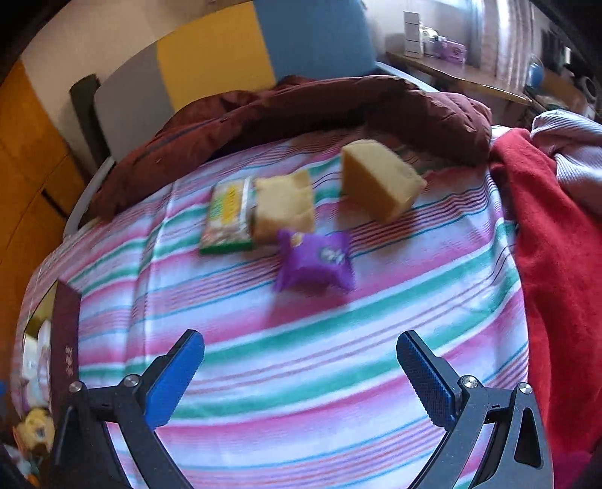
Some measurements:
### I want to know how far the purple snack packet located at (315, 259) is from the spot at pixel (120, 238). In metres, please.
about 0.321 metres

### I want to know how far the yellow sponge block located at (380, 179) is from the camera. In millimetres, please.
about 187 millimetres

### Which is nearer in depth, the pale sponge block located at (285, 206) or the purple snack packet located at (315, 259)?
the purple snack packet

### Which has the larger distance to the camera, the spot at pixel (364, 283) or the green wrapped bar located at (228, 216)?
the green wrapped bar located at (228, 216)

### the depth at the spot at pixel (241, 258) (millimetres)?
about 223 millimetres

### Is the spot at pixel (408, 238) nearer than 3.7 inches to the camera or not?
no

